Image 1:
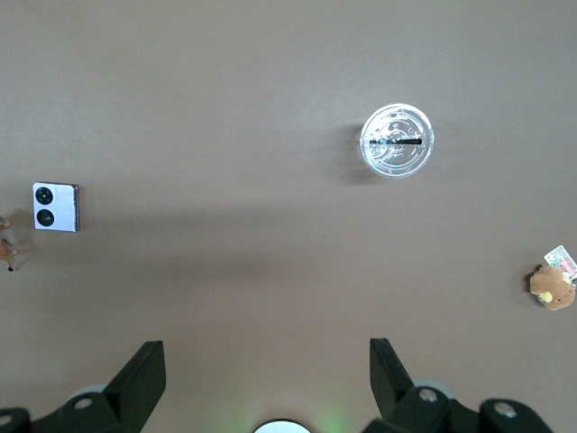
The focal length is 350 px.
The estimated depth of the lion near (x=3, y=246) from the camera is 24.8 inches.
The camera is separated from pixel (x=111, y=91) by 23.4 inches.
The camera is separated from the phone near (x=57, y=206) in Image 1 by 24.2 inches.
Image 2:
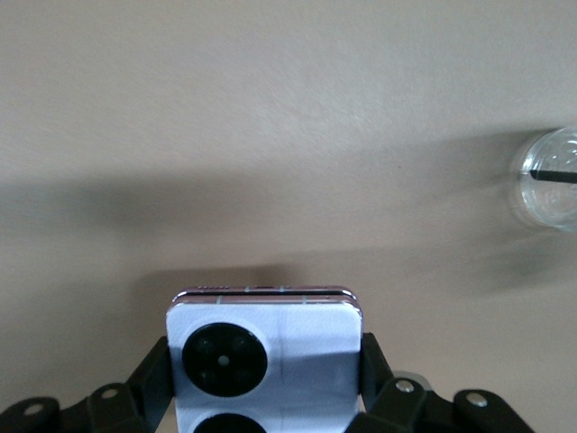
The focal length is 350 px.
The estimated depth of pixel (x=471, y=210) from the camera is 8.2 inches.
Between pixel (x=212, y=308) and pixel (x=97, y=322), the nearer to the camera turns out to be pixel (x=212, y=308).
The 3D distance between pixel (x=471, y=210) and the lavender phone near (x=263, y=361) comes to 6.1 inches.
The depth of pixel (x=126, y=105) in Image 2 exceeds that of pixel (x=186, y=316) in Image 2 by 1.8 inches.
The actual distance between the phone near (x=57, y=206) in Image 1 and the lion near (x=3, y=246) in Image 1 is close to 5.1 inches.
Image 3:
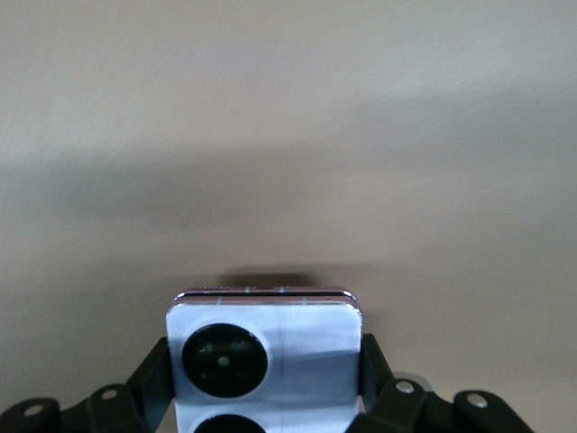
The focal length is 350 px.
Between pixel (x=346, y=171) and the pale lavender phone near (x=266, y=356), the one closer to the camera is the pale lavender phone near (x=266, y=356).
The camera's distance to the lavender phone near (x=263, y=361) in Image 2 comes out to 5.0 inches.
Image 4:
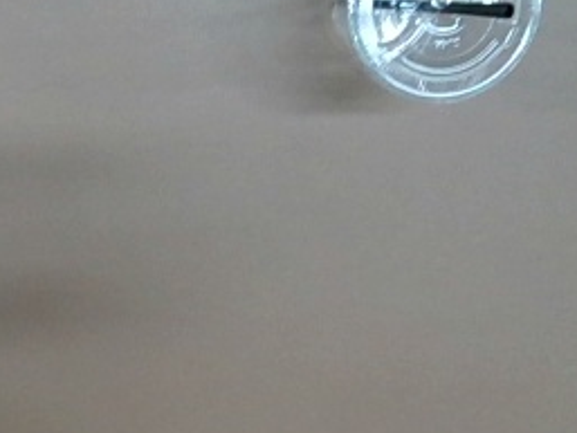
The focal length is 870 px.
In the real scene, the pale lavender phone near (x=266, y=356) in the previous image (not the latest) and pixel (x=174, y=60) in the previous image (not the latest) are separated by 4.8 inches, point to point.
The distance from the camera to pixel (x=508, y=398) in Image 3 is 7.2 inches.
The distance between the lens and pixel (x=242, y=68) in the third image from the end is 6.9 inches.
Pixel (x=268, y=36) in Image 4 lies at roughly 23.1 inches from the camera.
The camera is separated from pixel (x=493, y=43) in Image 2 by 7.5 inches.
